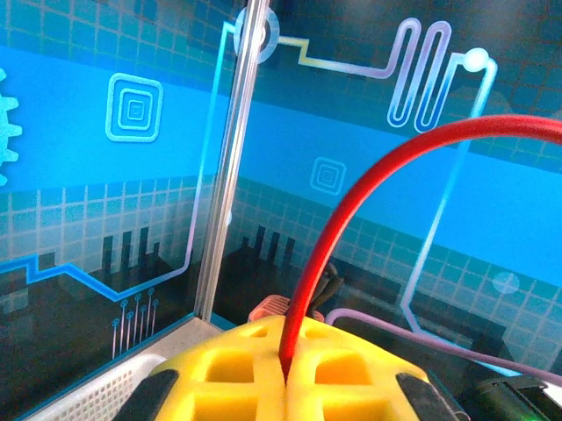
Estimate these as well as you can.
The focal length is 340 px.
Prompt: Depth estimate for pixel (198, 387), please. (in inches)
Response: around 2.3 inches

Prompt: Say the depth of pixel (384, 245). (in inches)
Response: around 29.0 inches

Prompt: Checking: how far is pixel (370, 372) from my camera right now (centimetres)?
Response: around 6.3 centimetres

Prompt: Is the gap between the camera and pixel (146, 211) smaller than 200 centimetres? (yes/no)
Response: yes

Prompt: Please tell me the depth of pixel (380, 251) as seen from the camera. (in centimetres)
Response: around 74.2 centimetres

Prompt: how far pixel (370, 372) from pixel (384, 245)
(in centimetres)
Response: around 70.6 centimetres

